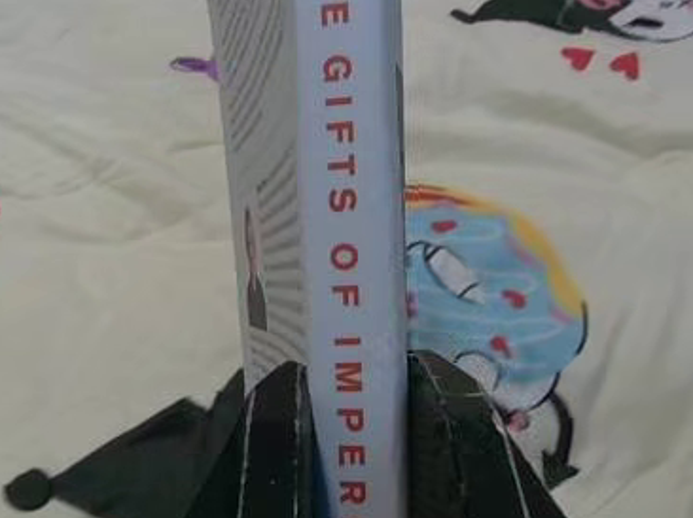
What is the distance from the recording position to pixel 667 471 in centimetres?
38.1

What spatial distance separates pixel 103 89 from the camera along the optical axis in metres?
0.448

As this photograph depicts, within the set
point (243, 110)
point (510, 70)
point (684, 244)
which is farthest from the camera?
point (510, 70)

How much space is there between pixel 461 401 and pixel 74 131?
1.246 ft

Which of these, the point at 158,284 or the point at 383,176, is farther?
the point at 158,284

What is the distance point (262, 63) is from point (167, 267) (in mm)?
266

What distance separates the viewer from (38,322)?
13.54 inches

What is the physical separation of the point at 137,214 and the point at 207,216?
0.036m

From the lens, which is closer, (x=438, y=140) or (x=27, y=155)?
(x=27, y=155)

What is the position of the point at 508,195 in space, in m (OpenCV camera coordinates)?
(0.093, -0.036, 0.457)

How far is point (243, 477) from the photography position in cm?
8.0

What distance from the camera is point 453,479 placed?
0.079 meters

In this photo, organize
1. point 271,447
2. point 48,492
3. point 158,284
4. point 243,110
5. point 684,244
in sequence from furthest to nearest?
point 684,244
point 158,284
point 48,492
point 243,110
point 271,447

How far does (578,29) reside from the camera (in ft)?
1.838

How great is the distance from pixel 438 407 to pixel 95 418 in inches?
10.29

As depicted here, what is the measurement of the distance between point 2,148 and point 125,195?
71 mm

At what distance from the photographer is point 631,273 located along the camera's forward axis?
434mm

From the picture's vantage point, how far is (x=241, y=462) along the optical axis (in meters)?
0.082

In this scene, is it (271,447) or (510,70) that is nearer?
(271,447)

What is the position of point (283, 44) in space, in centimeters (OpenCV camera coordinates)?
(-0.9, -3.0, 10.9)

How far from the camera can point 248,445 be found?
8.5cm

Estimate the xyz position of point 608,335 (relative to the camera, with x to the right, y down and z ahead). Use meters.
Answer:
(0.135, 0.040, 0.407)

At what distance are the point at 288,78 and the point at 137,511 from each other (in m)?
0.242
